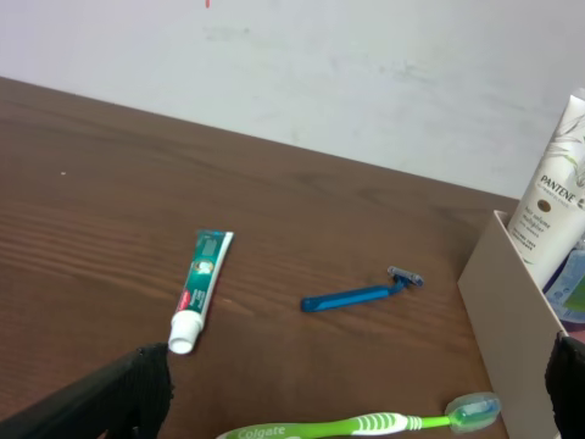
the toothpaste tube sideways correction:
0.112 m to the left
remaining stroke from the fingertips to the toothpaste tube:
0.170 m
